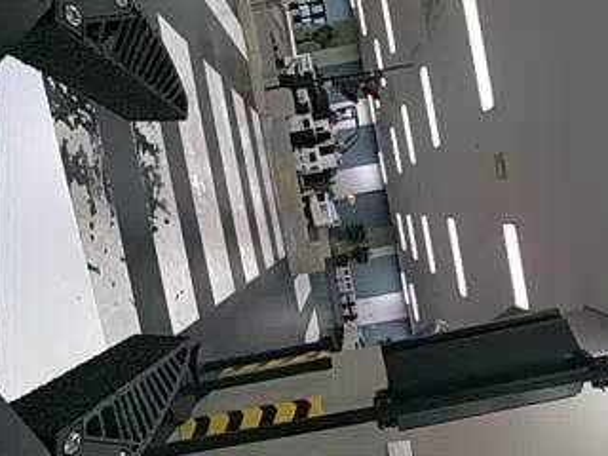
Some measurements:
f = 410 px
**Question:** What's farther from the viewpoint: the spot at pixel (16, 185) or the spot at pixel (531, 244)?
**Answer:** The spot at pixel (531, 244).

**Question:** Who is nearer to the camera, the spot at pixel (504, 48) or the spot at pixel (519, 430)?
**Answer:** The spot at pixel (519, 430).

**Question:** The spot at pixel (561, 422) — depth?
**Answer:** Approx. 2.08m.

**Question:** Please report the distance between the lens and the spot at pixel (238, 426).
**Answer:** Approx. 2.26m.

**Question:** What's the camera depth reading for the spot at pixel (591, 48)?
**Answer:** Approx. 2.23m.

